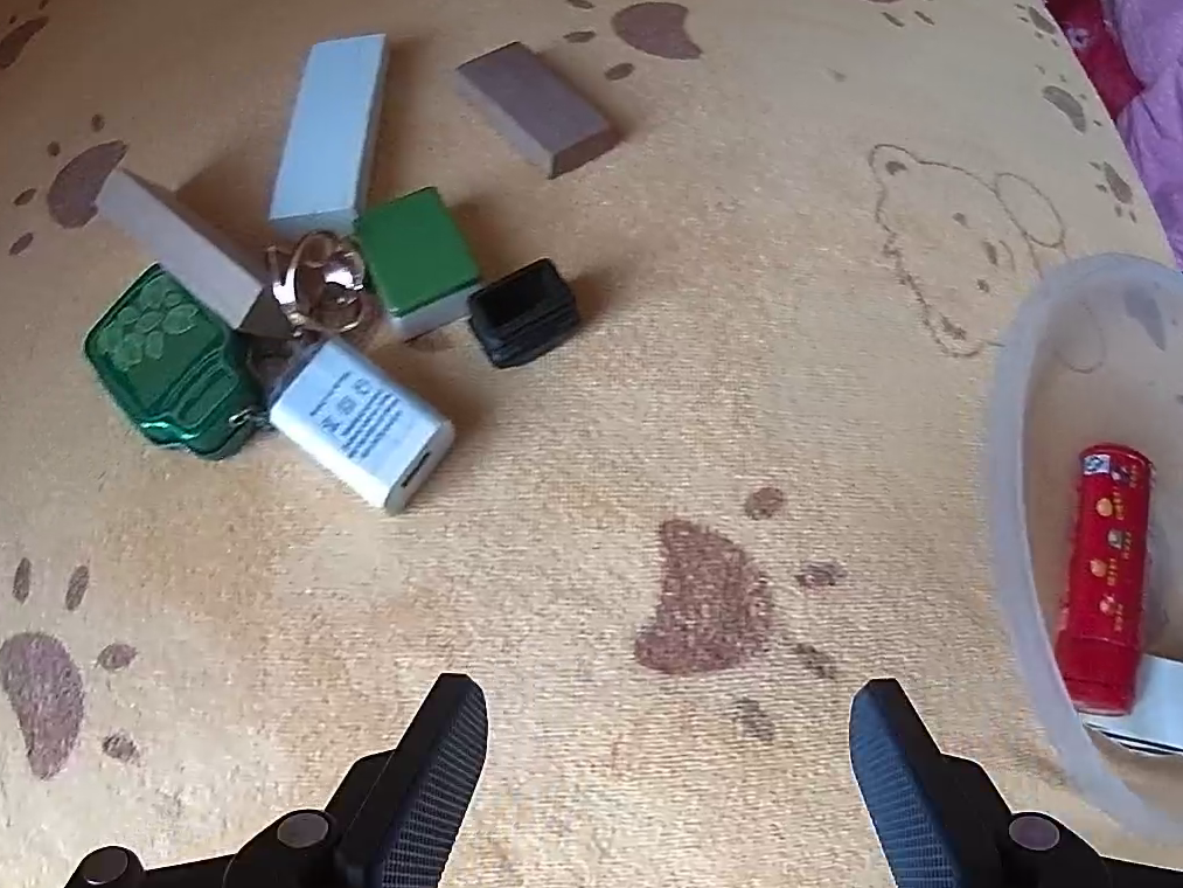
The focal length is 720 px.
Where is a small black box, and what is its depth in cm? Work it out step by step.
Pixel: (526, 311)
Opposite edges: (477, 339), (574, 290)
Apparent size = √((574 - 477)² + (339 - 290)²) = 109 px
Physical size ≈ 3.0 cm
Distance from the camera = focal length × physical size / apparent size = 720 × 3.0 / 109 = 19.8 cm
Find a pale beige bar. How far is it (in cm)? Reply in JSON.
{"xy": [175, 244], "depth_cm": 16.8}
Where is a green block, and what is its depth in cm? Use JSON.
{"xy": [413, 257], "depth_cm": 19.2}
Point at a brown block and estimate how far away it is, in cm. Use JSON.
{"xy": [535, 106], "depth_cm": 22.0}
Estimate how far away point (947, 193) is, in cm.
26.3
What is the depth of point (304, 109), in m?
0.203
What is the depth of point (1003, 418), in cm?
20.0
